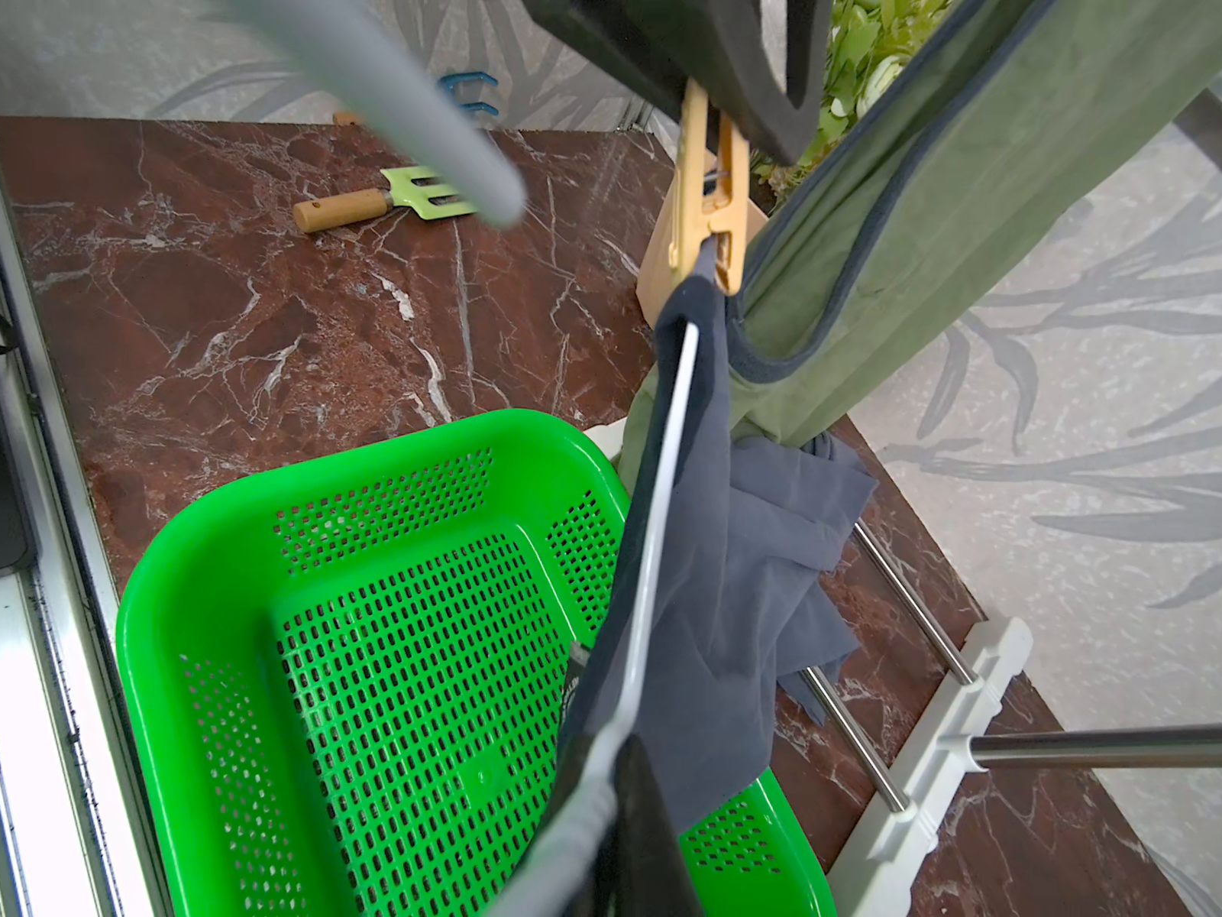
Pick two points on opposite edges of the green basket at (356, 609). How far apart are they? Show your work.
Real size ≈ 24.6 cm
Edges: (119, 663), (565, 663)
Apparent size = 565 - 119 = 446 px
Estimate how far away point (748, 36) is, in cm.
10.8
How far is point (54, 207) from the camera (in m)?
0.385
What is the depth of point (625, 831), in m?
0.071
